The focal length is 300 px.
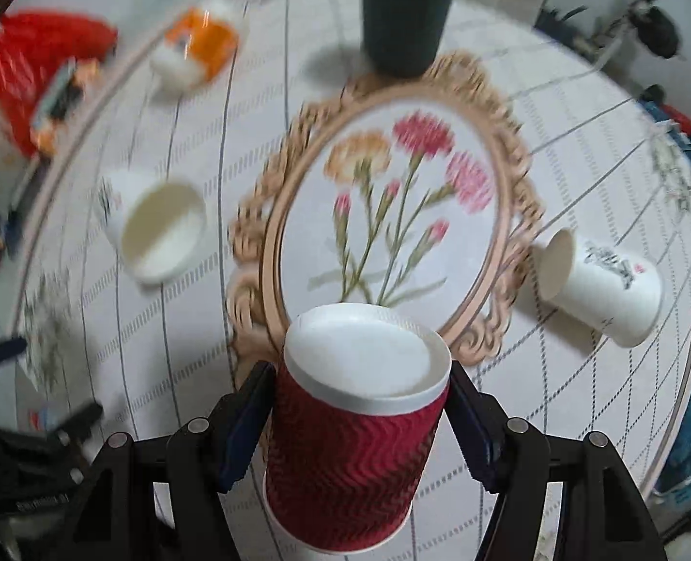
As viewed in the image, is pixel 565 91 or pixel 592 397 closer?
pixel 592 397

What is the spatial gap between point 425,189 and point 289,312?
14.7 centimetres

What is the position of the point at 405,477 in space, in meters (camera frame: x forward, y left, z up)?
(0.081, -0.019, -0.064)

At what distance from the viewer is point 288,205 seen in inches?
9.32

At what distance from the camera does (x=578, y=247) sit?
163 mm

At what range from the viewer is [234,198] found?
0.24 meters

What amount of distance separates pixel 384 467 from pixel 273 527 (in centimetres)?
21.8

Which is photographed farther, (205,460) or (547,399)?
(547,399)

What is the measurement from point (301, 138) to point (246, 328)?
17.2cm

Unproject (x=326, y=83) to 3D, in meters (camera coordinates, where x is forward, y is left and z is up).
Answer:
(0.257, 0.021, 0.202)

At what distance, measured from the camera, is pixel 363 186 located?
236mm

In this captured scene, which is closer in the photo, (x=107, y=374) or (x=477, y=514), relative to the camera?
(x=477, y=514)

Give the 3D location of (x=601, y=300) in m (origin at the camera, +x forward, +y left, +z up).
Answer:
(0.158, -0.186, -0.013)

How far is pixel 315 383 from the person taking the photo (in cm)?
7.7

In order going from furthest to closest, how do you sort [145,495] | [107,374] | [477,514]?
[107,374] → [477,514] → [145,495]

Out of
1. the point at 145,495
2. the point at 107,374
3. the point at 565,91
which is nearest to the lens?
the point at 145,495

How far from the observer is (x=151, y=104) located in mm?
274

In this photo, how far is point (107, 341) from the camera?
229 millimetres

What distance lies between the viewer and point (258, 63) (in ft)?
0.88

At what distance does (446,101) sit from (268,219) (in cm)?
20.7

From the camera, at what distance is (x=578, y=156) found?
231mm

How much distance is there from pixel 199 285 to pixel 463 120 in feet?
0.93

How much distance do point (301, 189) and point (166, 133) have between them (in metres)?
0.19
